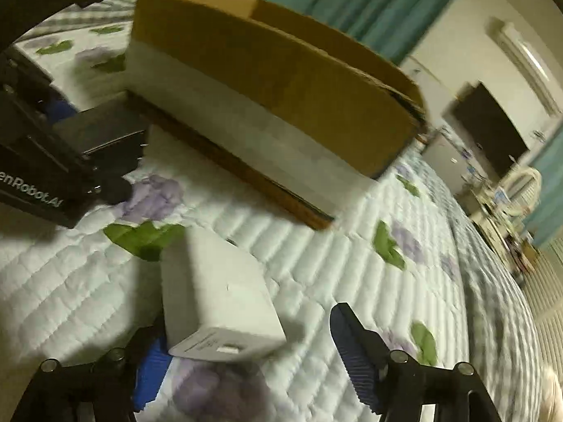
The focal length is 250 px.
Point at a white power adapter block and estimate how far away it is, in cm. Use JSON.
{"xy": [218, 309], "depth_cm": 8.4}
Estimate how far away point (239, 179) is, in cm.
18.1
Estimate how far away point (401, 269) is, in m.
0.171
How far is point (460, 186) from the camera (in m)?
1.423
